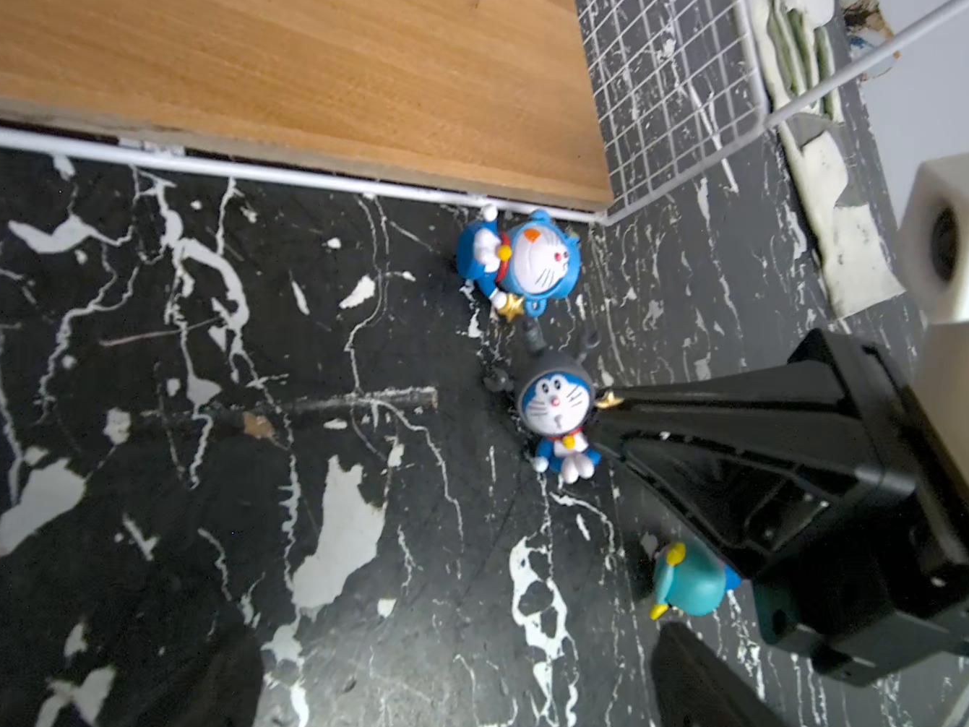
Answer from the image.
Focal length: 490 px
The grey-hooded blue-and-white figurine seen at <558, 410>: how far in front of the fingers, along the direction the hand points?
8 cm
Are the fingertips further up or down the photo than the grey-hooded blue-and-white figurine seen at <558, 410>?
down
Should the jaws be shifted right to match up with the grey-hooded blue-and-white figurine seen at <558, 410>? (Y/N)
Y
